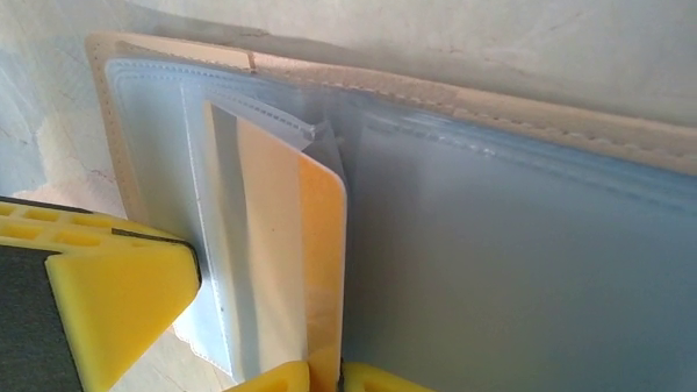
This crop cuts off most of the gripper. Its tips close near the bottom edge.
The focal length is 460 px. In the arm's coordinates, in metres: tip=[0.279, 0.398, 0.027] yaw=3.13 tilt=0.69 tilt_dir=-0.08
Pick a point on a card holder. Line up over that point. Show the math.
Card holder: at (519, 271)
Going straight down, the gripper lands at: (367, 349)
Offset right in the image ≈ 0.029 m
Offset up in the image ≈ 0.031 m
Image right, in the arm's axes = (cos(yaw), sin(yaw)) = (cos(3.13), sin(3.13)) = (-1.000, 0.012)
Image up, in the arm's axes = (-sin(yaw), cos(yaw)) = (-0.012, -1.000)
Move = offset right × image right + offset up × image up = 0.029 × (-1.000, 0.012) + 0.031 × (-0.012, -1.000) = (-0.029, -0.031) m
New position = tip + move = (0.279, 0.398) + (-0.029, -0.031) = (0.250, 0.367) m
Distance to move = √((-0.029)² + (-0.031)²) = 0.042 m
Lined up before the move (within 0.02 m)? 0.042 ≥ 0.02, so no
